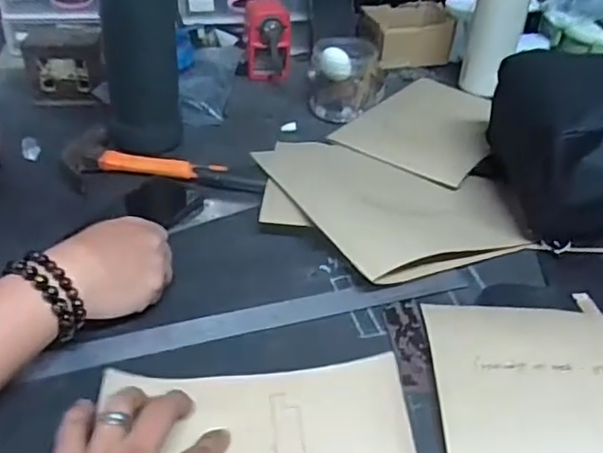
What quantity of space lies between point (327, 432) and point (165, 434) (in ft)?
0.41

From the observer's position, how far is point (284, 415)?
0.45m

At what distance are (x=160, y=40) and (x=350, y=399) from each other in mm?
498

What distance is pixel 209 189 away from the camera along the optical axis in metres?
0.72

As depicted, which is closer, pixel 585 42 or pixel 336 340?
pixel 336 340

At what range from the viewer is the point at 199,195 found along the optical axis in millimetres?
716

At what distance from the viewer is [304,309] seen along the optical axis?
0.55 m

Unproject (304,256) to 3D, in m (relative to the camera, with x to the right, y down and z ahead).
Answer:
(0.004, 0.032, 0.608)

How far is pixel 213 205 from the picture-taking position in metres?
0.70

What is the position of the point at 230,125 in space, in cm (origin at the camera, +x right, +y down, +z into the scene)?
(-11.0, -15.6, 88.7)

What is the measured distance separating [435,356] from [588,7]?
83.4 centimetres

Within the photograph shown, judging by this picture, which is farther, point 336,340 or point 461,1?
point 461,1

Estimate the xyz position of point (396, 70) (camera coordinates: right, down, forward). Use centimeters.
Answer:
(17.1, -28.3, 103.7)

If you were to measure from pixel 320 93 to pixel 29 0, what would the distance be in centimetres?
53.9

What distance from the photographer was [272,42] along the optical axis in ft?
3.08

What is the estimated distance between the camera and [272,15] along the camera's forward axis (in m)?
0.92

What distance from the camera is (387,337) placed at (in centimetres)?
52.1

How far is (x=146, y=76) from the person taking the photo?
722 mm

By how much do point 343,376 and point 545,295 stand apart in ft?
0.78

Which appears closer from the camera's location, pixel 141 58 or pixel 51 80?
pixel 141 58

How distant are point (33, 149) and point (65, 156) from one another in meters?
0.08

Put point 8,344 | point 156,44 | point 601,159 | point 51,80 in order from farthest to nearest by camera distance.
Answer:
point 51,80, point 156,44, point 601,159, point 8,344

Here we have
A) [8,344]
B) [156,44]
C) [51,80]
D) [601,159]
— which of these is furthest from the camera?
[51,80]
